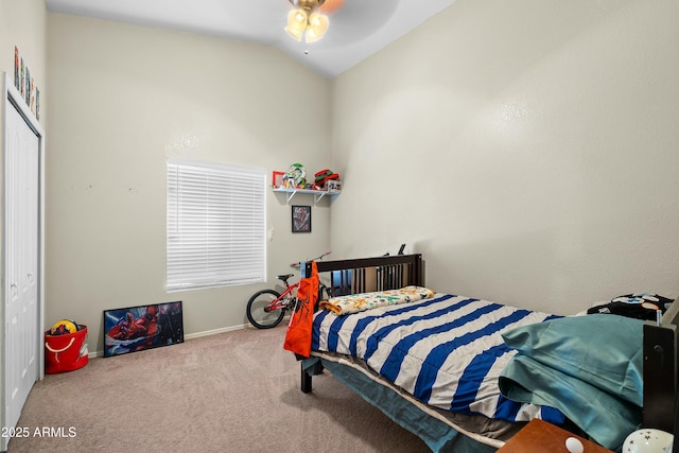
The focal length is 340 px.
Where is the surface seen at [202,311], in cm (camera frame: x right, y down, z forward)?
(-143, 89, 355)

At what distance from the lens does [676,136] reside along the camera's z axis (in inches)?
72.1

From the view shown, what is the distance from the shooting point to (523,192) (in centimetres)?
247

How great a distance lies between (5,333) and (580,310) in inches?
129

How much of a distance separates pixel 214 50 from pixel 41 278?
263cm

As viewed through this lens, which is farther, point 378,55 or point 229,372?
point 378,55

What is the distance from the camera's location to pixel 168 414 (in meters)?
2.11

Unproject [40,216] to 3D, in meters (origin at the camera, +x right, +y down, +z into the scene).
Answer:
(-2.26, -0.07, 2.57)

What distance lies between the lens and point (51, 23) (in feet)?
9.32

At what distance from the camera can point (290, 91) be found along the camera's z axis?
410 centimetres

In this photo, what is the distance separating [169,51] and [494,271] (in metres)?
3.62

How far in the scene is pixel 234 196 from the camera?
3.75 metres

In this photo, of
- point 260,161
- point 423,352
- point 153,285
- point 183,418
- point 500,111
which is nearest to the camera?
point 423,352

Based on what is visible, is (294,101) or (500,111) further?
(294,101)

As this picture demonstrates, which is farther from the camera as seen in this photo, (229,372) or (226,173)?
(226,173)

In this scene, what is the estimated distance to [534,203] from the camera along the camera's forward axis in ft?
7.92

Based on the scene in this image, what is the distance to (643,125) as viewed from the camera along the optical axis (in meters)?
1.94

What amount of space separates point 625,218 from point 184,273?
142 inches

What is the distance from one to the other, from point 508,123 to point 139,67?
331 cm

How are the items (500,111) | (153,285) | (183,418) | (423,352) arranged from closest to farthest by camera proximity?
(423,352) < (183,418) < (500,111) < (153,285)

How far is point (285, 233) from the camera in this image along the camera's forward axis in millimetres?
4078

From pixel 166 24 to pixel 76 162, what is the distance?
5.05 ft

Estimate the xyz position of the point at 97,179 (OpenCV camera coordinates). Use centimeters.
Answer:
(-216, -42, 303)
